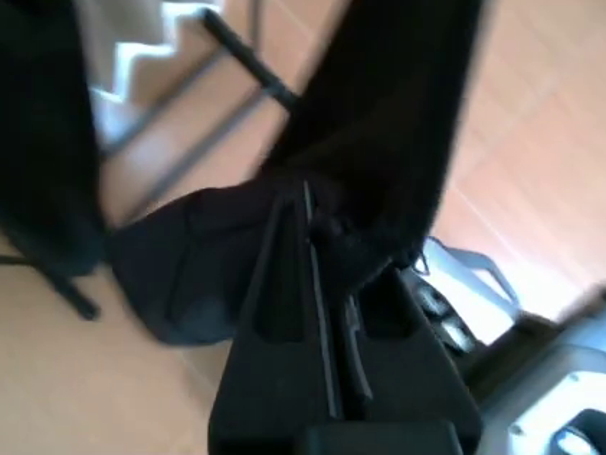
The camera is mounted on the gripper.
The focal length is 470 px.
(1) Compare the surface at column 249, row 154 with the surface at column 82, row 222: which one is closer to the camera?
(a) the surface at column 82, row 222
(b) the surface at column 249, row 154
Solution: a
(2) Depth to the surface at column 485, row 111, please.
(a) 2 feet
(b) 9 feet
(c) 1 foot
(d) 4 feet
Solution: d
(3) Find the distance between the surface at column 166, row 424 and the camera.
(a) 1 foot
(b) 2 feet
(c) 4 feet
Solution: c
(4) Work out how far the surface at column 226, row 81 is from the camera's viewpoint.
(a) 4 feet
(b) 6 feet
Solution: a
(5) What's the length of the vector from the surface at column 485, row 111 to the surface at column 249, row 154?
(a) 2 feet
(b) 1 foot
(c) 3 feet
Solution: a
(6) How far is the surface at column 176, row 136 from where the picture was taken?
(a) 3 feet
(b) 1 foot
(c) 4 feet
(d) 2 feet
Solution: c
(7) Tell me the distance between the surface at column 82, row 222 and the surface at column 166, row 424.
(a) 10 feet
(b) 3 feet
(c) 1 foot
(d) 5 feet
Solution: b
